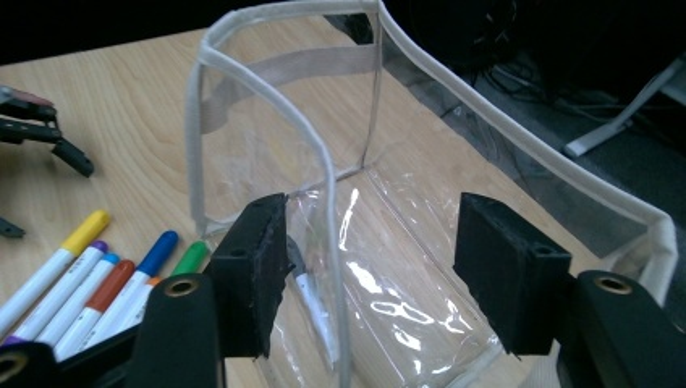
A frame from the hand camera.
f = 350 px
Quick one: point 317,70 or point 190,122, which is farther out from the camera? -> Point 317,70
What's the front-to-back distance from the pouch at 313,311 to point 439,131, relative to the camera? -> ~17.4 cm
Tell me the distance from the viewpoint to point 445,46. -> ~165.4 cm
